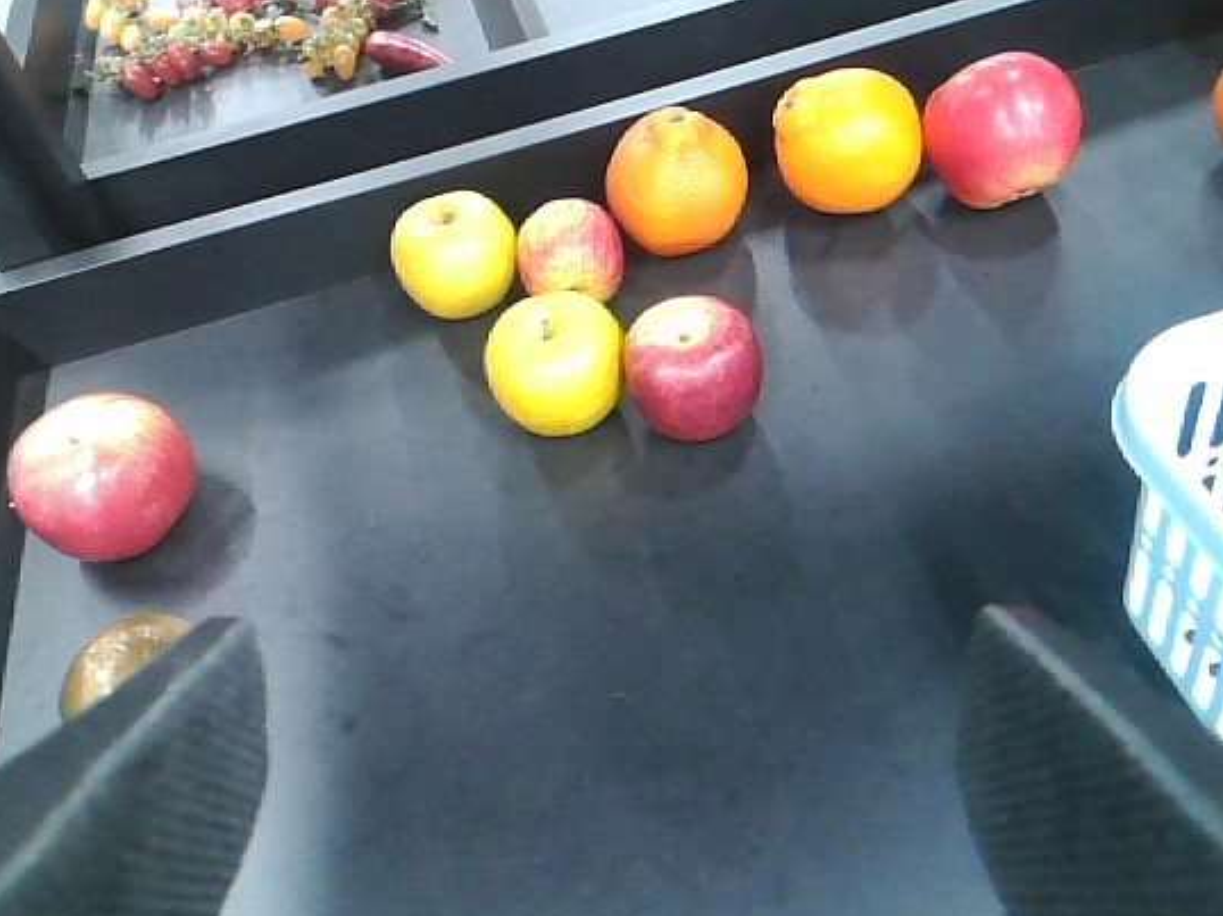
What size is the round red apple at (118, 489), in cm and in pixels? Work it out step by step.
Actual size ≈ 9.3 cm
Edges: (43, 414), (165, 536)
Size in pixels = √((165 − 43)² + (536 − 414)²) = 173 px
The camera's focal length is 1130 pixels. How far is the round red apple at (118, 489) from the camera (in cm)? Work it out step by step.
Distance from the camera = focal length × actual size ÷ size in pixels = 1130 × 9.3 ÷ 173 = 60.7 cm
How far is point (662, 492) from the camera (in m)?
0.623
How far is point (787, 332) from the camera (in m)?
0.694
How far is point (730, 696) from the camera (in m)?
0.533
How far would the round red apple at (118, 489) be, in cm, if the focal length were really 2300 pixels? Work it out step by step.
Distance from the camera = focal length × actual size ÷ size in pixels = 2300 × 9.3 ÷ 173 = 123.6 cm
